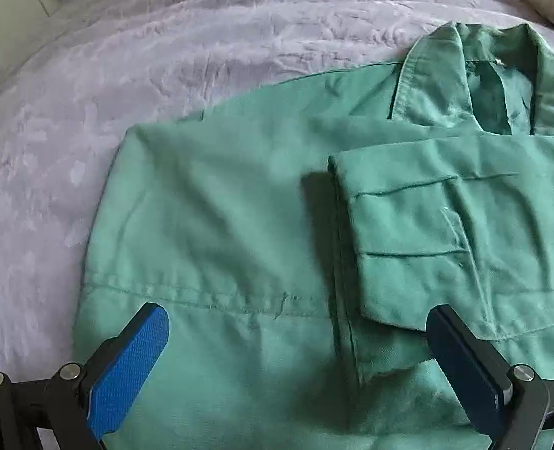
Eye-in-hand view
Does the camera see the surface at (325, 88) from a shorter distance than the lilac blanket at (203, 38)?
Yes
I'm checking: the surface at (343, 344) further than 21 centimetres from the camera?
No
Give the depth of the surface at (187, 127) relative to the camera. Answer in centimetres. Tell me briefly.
About 19 centimetres.
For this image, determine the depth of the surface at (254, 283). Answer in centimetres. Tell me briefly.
It's 14 centimetres away.
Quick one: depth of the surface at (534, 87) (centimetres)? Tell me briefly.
Roughly 15 centimetres from the viewpoint.
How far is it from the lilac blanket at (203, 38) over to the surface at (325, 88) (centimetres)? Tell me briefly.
Looks like 18 centimetres.
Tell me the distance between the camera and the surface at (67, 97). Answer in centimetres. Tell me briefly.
The surface at (67, 97) sits about 28 centimetres away.
